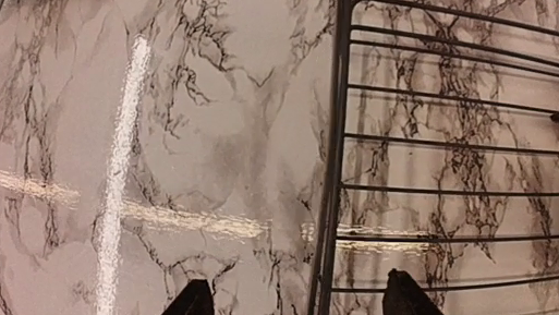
Using clock directions with 12 straight ahead, is the dish rack at (452, 168) nearer 3 o'clock or 9 o'clock for someone behind the camera facing the same way?
Answer: 3 o'clock.
Which vertical rule-of-thirds line is the dish rack at (452, 168) nearer to: left or right?
Answer: Right.
